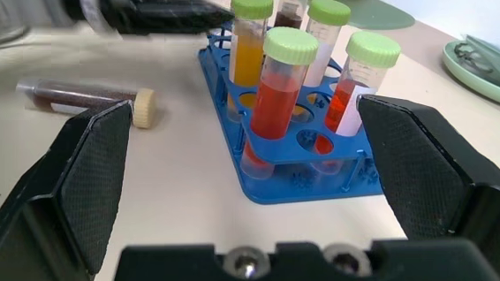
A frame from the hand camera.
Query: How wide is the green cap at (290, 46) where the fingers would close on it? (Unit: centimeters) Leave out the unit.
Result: 3.0
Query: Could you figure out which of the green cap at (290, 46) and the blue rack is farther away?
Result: blue rack
